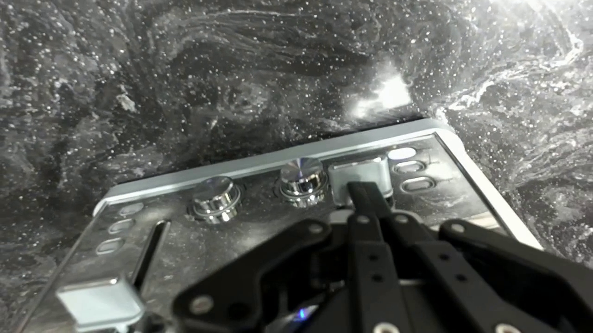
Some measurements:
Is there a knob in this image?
Yes.
